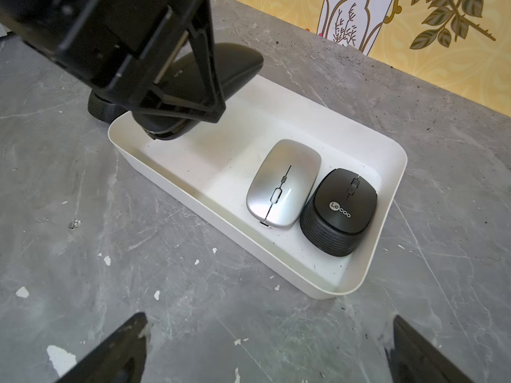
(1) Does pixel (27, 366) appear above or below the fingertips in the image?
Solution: below
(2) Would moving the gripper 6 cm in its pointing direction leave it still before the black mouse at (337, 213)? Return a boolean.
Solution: true
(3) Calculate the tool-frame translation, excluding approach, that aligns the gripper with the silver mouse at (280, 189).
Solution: 2.0 cm to the right and 2.3 cm down
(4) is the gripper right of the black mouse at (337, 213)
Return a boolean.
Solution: false
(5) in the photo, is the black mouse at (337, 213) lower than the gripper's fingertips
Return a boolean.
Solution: false
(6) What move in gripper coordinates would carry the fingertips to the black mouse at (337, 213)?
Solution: 7.0 cm to the right, 3.0 cm down and 12.4 cm forward
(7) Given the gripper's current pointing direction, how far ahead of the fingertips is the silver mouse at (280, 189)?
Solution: 15.4 cm
